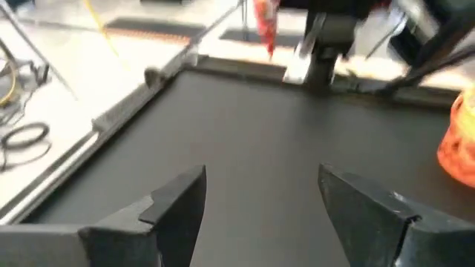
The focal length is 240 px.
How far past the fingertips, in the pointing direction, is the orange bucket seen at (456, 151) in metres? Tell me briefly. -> 0.250 metres in the pointing direction.
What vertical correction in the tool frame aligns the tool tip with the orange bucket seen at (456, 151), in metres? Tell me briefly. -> Move 0.096 metres down.
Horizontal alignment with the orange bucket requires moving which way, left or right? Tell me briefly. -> It's right for the orange bucket.
